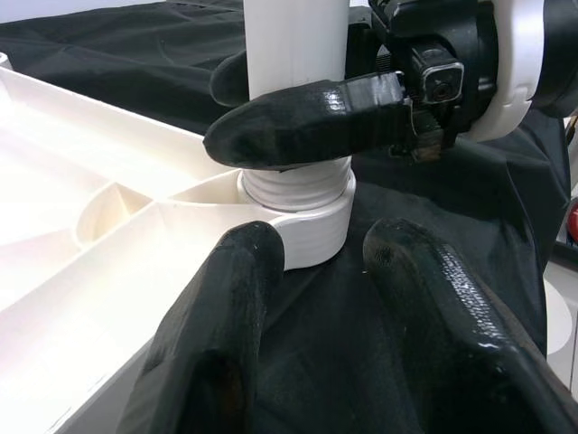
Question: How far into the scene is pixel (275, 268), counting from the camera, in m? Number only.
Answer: 0.098

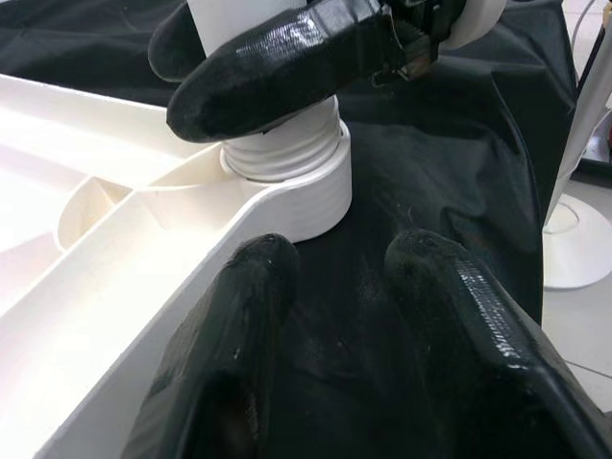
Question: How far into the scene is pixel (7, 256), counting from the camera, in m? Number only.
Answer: 0.144

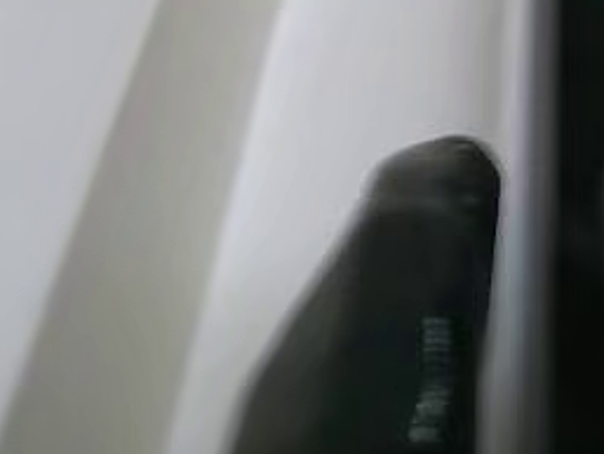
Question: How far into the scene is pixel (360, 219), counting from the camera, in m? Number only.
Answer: 0.081

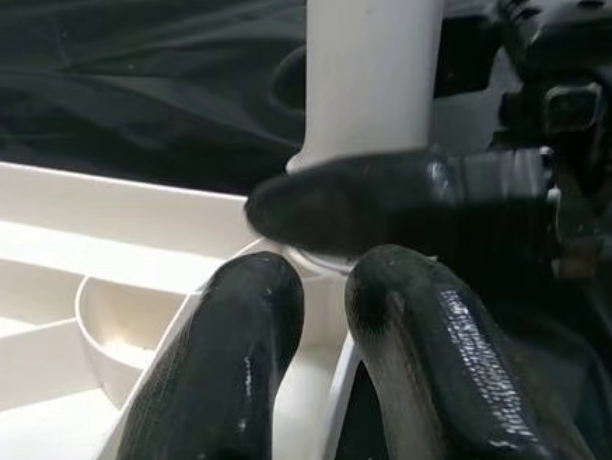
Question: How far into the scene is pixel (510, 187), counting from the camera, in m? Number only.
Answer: 0.131

